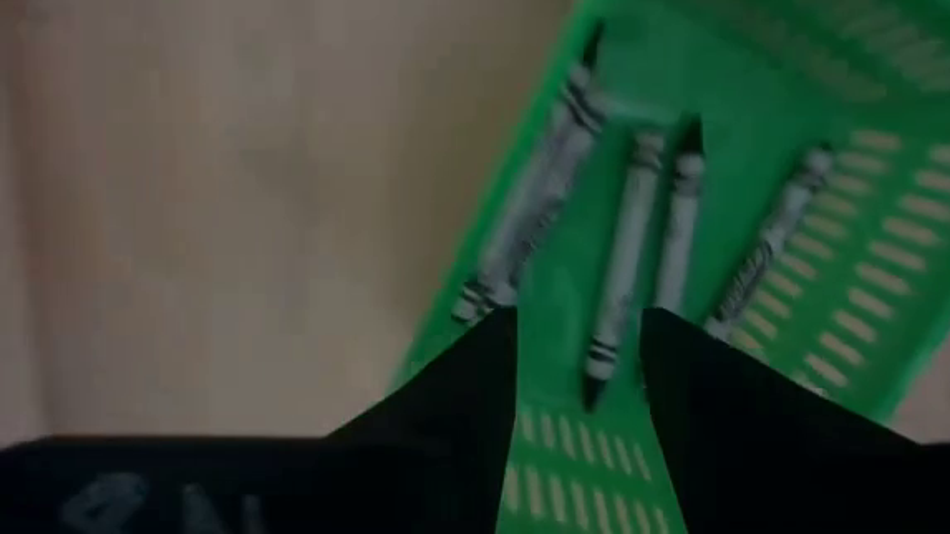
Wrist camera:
sideways + vertical offset from gripper axis to the green basket at column 808, row 37 Answer: Roughly 0.058 m right and 0.058 m up.
The green basket at column 808, row 37: still ahead of the fingertips after they advance 0.1 m in the direction they face? Answer yes or no. Answer: no
